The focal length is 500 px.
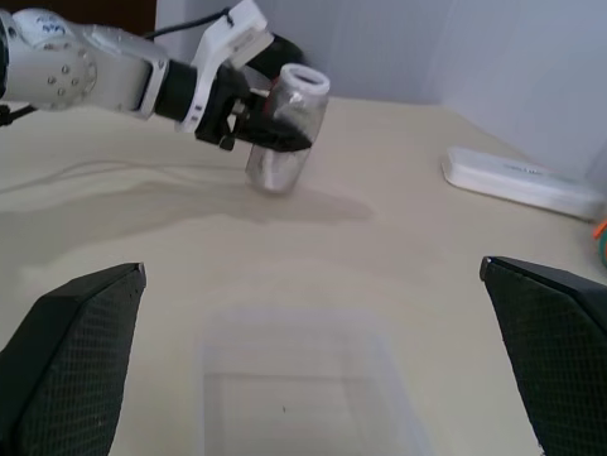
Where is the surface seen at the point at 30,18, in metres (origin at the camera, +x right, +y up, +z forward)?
(-0.176, 0.136, 0.311)

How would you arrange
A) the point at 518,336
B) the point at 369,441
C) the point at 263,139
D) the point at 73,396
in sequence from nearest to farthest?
1. the point at 73,396
2. the point at 518,336
3. the point at 369,441
4. the point at 263,139

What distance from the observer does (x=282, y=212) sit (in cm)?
50.7

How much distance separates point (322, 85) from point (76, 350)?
16.53 inches

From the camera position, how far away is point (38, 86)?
319 mm

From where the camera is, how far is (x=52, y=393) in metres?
0.060

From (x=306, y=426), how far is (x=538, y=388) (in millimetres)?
234

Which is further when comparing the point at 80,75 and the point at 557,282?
the point at 80,75

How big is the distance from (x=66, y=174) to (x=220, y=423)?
30.8 cm

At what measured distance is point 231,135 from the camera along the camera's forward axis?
0.422m

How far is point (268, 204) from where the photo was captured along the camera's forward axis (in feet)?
1.683

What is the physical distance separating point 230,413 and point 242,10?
297 mm

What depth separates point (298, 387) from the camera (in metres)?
0.319

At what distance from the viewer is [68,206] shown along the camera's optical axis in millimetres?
429

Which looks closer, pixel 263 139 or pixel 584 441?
pixel 584 441

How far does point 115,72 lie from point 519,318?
1.115 feet

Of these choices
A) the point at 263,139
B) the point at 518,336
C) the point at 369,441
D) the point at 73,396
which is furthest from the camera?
the point at 263,139

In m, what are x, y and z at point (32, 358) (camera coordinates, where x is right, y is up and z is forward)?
(-0.035, -0.017, 0.061)

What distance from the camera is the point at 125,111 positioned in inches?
14.93

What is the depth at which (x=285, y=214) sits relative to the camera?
1.660 feet

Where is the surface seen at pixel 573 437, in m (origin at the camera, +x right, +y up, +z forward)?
(0.039, -0.031, 0.073)

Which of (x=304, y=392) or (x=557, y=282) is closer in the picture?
(x=557, y=282)

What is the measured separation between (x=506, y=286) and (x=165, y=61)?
13.48 inches
